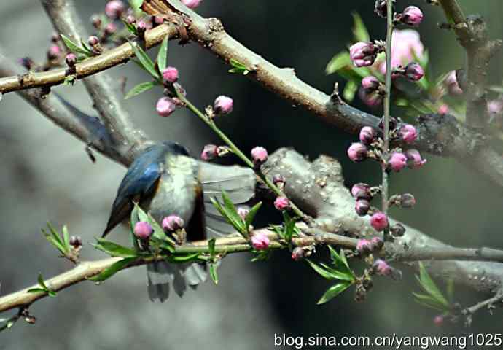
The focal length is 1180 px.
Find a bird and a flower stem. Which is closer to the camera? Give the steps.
Bird: at (182, 199), depth ~ 97.9 cm
Flower stem: at (239, 153), depth ~ 65.5 cm
Depths: 65.5 < 97.9
Closer to the camera: flower stem
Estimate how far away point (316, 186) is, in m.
0.805
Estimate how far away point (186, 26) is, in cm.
67.7
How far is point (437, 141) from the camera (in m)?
0.696
